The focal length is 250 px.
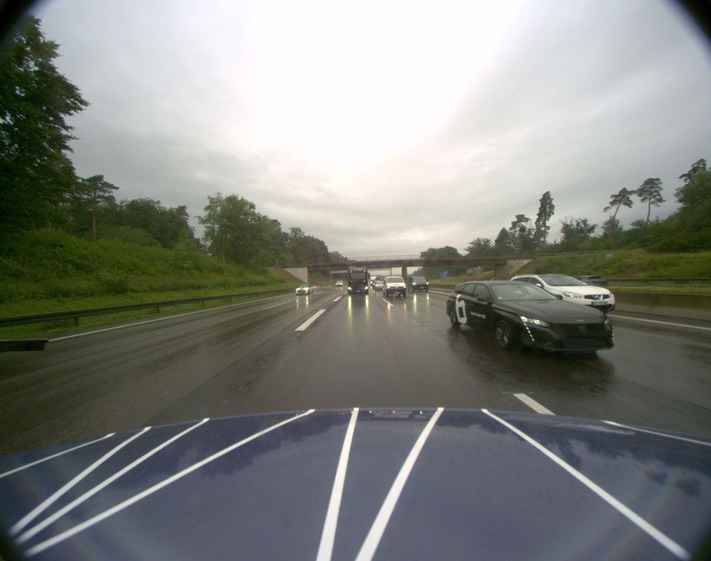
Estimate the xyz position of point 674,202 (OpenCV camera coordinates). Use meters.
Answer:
(48.60, -12.35, 38.17)

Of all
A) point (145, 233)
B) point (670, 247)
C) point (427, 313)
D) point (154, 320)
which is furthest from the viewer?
point (145, 233)

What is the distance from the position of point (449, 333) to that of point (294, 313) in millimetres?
8312

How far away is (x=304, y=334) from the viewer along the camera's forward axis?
8004mm

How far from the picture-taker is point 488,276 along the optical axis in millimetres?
73244

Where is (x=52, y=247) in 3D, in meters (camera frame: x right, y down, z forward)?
(-20.34, -2.41, 16.67)

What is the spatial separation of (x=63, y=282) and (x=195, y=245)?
14.0 metres

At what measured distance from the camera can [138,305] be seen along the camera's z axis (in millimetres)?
14569

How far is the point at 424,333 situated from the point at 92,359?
28.0ft

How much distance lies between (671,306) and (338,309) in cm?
1314

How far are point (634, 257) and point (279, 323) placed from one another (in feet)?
184

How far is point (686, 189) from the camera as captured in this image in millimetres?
37656

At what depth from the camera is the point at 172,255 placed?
26.3 meters

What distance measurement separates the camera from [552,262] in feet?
163

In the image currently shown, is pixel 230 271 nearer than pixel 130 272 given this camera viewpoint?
No

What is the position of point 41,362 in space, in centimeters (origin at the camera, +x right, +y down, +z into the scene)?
(-732, 184, 579)

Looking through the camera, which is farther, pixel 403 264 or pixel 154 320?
pixel 403 264

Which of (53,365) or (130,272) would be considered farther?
(130,272)

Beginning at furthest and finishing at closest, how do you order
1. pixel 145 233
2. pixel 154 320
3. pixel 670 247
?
pixel 145 233 > pixel 670 247 > pixel 154 320

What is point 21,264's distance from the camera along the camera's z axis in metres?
13.6

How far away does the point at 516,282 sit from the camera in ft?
38.1

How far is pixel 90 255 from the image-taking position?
17188 mm

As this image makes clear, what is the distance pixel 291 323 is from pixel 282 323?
1.33ft
